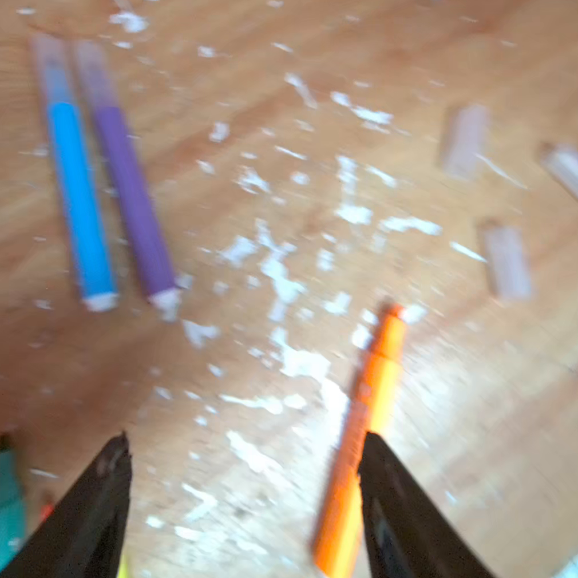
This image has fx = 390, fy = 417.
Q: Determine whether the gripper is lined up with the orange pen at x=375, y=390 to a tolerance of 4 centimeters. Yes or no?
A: no
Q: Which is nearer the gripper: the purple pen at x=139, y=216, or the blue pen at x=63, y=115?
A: the purple pen
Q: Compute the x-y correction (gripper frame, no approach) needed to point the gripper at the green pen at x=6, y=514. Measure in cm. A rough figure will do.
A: left 10 centimeters and down 9 centimeters
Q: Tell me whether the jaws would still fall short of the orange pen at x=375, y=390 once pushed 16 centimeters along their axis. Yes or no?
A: no
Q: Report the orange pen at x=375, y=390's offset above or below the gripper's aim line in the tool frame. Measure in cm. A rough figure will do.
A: down 6 centimeters
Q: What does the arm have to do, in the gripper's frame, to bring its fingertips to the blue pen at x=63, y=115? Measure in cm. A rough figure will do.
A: left 8 centimeters, up 5 centimeters and forward 14 centimeters
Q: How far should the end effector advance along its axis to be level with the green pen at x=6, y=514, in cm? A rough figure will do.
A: 4 centimeters
